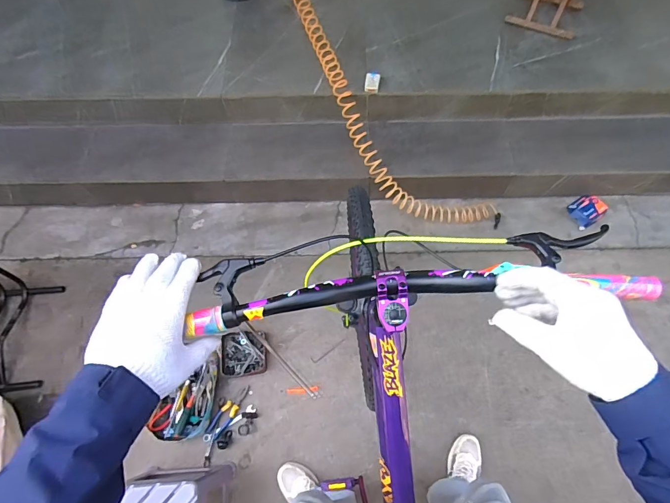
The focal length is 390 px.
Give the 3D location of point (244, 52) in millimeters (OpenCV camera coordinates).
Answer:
(-365, -815, 1648)

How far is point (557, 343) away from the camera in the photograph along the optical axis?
0.371 meters

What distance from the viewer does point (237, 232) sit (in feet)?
5.385

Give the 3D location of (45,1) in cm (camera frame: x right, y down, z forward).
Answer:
(-122.7, -106.4, 177.1)

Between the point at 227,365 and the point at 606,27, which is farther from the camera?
the point at 606,27

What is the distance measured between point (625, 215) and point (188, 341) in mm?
1798

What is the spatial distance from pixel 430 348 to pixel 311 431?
505 millimetres

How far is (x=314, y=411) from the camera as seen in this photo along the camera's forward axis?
1322 millimetres

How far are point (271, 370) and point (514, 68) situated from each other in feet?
5.004

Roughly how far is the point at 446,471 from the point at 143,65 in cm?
189.8

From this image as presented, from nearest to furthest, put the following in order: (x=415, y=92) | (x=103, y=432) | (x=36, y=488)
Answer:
(x=36, y=488), (x=103, y=432), (x=415, y=92)

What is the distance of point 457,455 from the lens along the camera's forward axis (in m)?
1.193

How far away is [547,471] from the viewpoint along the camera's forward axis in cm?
119.2

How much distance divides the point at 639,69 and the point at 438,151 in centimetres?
88.5

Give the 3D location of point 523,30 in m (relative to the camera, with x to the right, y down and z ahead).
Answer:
(0.817, -0.952, 1.662)

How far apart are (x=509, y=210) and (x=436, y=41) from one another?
0.774 m

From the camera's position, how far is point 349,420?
1.292 metres

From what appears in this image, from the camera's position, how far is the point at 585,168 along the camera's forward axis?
1.617m

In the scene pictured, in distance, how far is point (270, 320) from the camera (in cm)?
145.0

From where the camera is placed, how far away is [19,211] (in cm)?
171.2

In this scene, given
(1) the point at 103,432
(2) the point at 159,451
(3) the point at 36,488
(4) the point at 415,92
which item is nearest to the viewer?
(3) the point at 36,488

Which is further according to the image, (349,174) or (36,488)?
(349,174)

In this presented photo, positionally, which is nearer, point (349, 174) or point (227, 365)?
point (227, 365)
